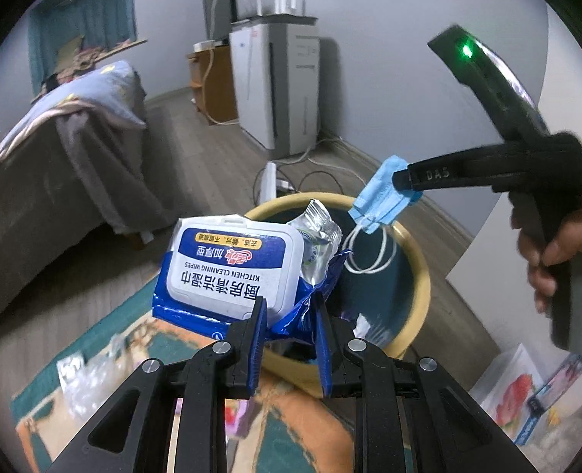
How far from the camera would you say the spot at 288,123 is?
0.859 m.
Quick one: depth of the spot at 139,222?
0.572 m.
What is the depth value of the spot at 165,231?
0.676 m.
